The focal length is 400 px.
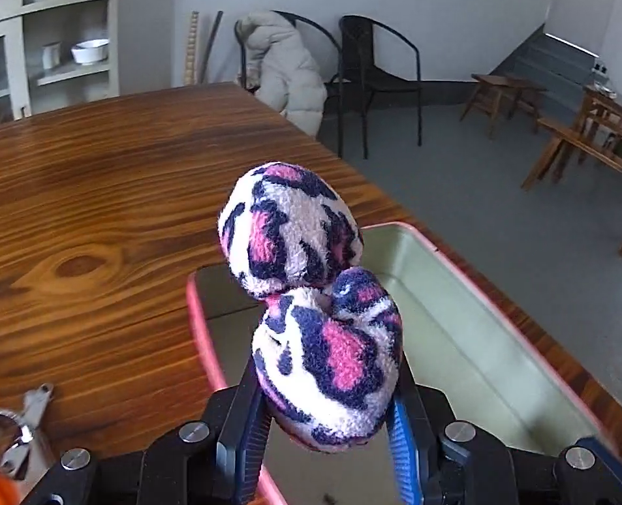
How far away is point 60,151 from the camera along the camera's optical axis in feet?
1.51

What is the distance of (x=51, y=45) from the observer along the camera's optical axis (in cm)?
125.3

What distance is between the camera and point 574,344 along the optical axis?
1.31 meters

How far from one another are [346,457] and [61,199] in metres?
0.38

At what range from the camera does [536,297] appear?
1.49m

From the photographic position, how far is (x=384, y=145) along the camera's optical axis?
2.36 m

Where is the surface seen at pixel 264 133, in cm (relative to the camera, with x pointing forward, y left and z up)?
(55.0, 6.6, 16.8)

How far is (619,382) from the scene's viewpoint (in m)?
1.17

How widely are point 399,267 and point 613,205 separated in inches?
116.60

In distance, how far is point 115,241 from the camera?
1.113ft

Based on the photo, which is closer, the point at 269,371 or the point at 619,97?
the point at 269,371

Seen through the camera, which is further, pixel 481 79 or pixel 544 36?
pixel 544 36

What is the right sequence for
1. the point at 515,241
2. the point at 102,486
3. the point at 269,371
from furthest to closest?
the point at 515,241 > the point at 269,371 > the point at 102,486

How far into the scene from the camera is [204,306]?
26.8 centimetres

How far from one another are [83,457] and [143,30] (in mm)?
2011

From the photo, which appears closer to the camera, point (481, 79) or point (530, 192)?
point (530, 192)

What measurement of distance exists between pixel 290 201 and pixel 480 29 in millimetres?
3636

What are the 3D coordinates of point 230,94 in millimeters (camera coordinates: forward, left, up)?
(673, 147, 283)

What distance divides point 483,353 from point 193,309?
19.9 centimetres

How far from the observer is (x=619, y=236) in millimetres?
2009

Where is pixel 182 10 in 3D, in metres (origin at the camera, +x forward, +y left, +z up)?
(1.620, 0.633, 1.167)

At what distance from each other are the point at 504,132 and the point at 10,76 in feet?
11.00

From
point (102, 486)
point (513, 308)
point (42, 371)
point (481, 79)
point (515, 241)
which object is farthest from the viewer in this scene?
point (481, 79)
